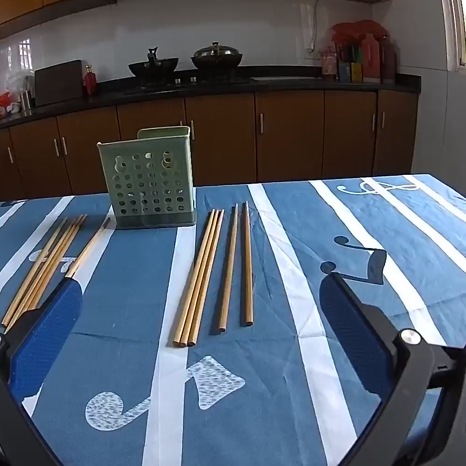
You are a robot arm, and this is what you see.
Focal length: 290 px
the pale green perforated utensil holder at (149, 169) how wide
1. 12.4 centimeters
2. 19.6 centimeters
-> 1. 12.4 centimeters
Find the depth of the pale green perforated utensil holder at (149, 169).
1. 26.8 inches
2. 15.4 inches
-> 2. 15.4 inches
